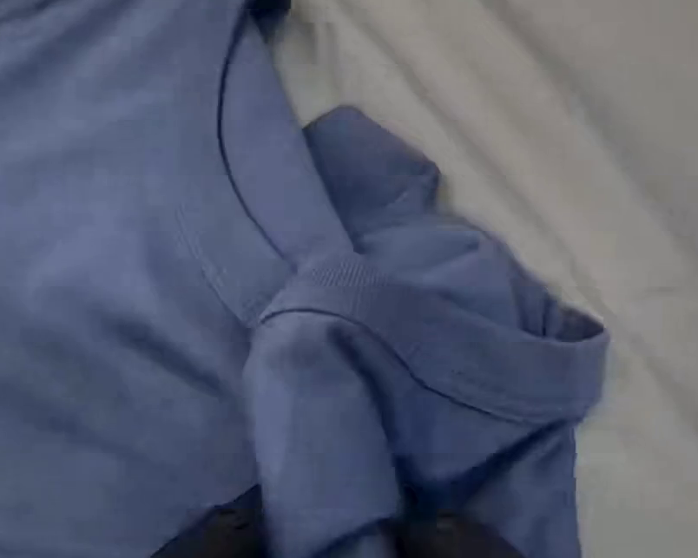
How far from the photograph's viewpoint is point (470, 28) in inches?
6.55

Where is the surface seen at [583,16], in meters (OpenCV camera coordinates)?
(0.097, -0.109, 0.171)

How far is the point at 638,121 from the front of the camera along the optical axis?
14.5cm

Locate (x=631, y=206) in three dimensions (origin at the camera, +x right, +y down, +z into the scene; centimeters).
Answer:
(8.5, -2.2, 13.2)

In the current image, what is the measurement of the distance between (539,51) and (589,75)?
20 mm

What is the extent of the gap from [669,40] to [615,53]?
3.8 cm

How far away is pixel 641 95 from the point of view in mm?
151

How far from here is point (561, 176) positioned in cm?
13.9

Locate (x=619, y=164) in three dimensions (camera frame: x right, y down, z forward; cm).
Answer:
(8.5, -3.6, 13.8)

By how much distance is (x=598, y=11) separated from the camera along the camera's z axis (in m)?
0.173

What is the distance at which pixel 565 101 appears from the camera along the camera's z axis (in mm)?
149

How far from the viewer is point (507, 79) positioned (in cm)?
15.5

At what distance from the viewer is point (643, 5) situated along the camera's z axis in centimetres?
17.8

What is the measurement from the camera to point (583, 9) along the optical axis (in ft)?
0.569
